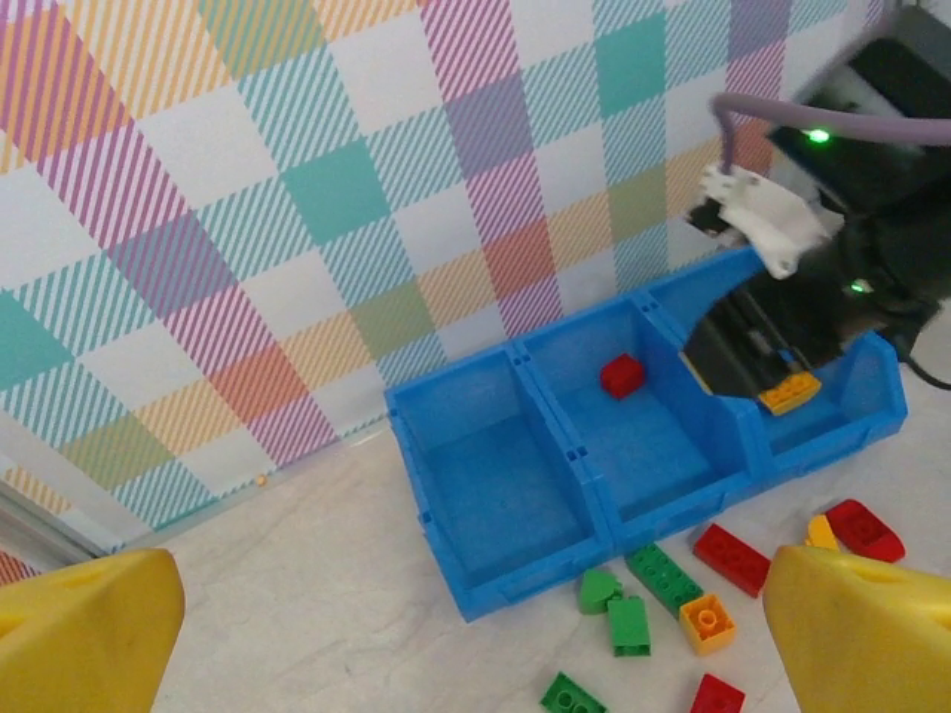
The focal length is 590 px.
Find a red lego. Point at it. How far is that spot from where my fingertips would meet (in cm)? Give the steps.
Where the fingertips would meet: at (472, 579), depth ≈ 9.3 cm
Red lego: at (724, 553), depth ≈ 52.8 cm
Ahead = object depth - fingertip depth = 52.8 - 9.3 = 43.5 cm
Right of the fingertips ≈ 23.3 cm
Down from the fingertips ≈ 14.2 cm
Distance = sqrt(ahead^2 + right^2 + down^2) = sqrt(43.5^2 + 23.3^2 + 14.2^2) = 51.3 cm
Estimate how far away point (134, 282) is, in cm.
55.9
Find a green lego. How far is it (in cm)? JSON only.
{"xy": [664, 580], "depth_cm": 52.9}
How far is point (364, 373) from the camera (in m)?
0.741
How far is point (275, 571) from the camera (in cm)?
65.1
